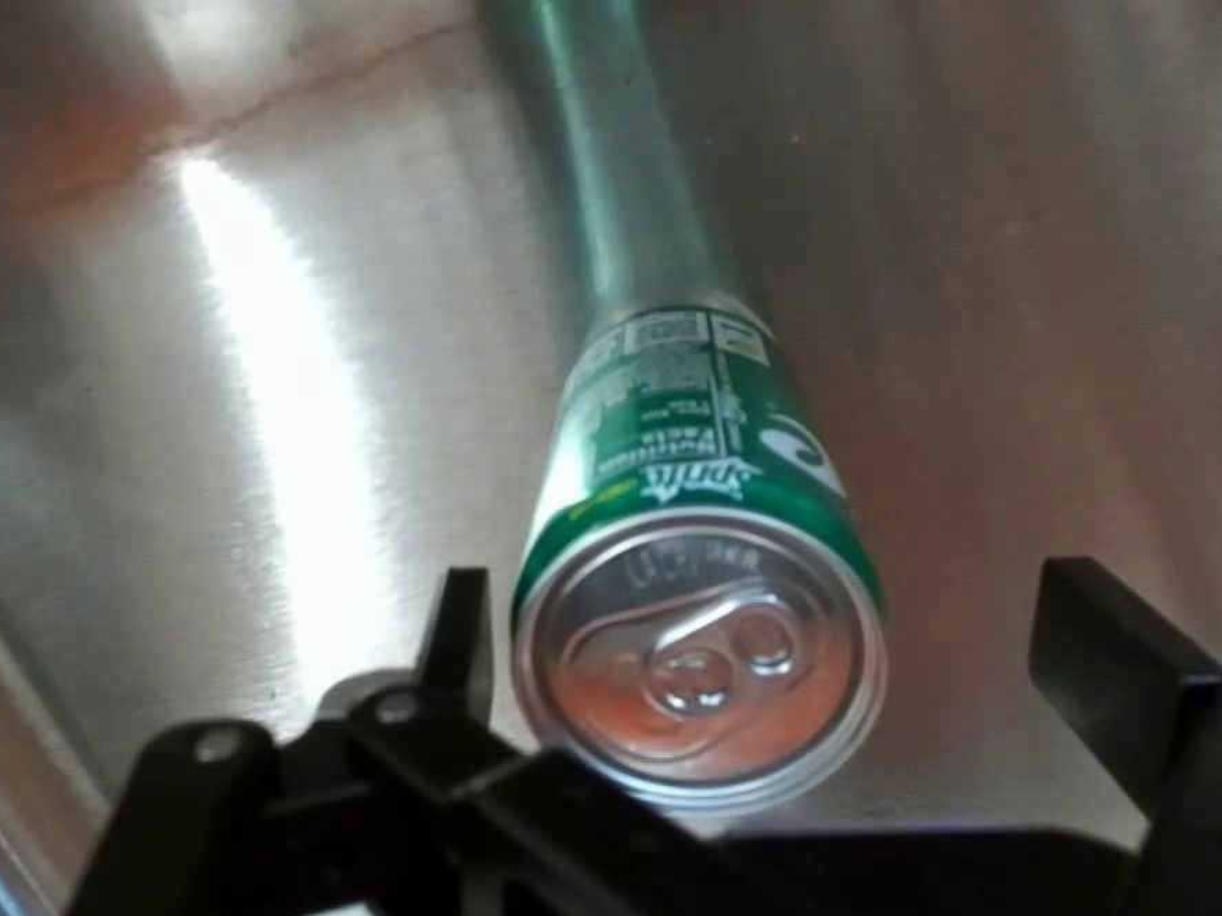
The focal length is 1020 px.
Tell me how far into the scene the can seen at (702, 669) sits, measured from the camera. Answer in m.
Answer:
~0.141 m
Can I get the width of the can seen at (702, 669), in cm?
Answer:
~4.7 cm
